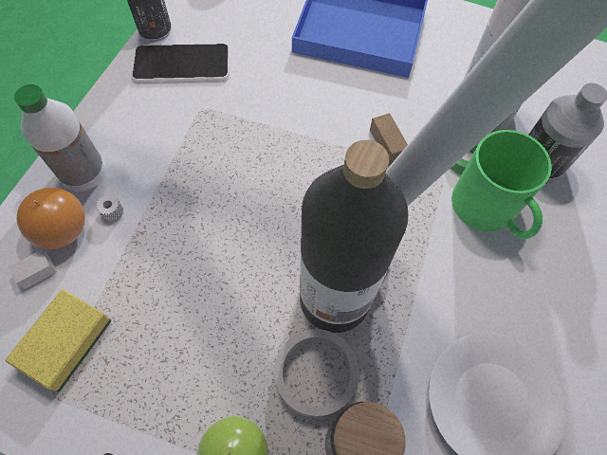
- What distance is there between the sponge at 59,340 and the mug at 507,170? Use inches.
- 23.2 inches.
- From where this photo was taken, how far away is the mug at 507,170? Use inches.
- 26.5 inches.
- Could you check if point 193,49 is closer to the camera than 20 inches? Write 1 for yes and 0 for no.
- 0
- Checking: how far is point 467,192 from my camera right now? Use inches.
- 25.0 inches.
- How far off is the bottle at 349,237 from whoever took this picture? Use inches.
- 15.2 inches.
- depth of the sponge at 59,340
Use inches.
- 22.4 inches.
